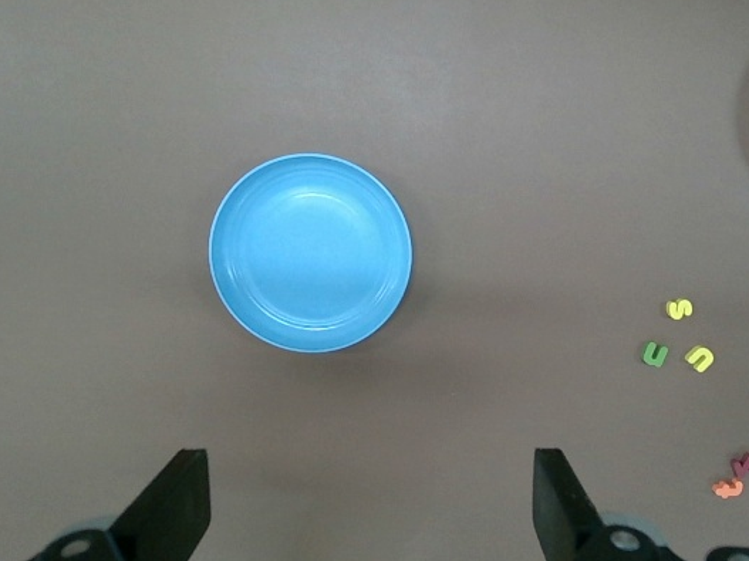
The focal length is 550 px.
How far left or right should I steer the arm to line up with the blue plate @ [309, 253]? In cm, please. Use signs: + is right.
-9.0
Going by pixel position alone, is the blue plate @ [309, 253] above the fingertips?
yes
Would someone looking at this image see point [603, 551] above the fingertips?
no
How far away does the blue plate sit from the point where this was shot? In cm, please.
55.8
